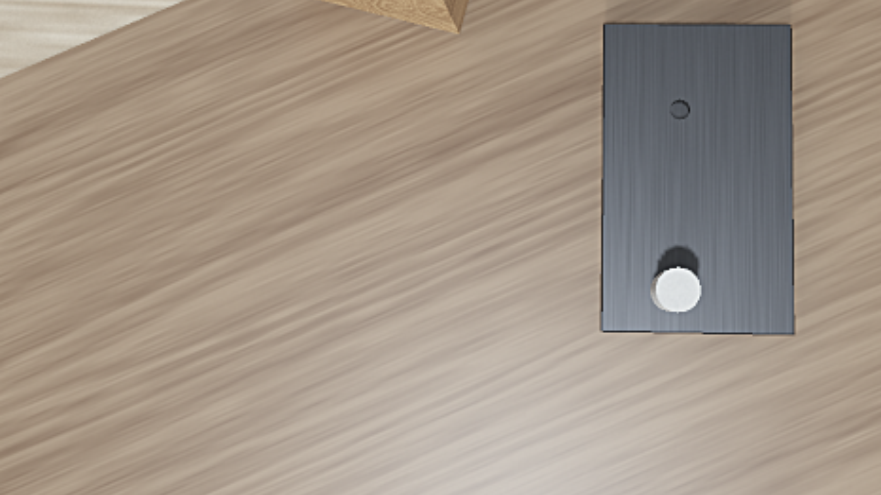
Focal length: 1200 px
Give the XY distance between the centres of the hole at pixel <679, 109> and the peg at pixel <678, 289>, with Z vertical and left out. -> 49 mm.
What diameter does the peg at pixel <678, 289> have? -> 11 mm.
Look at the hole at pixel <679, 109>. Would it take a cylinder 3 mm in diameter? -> Yep.
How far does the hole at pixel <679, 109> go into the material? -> 5 mm.
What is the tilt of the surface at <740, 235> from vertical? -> 90°.
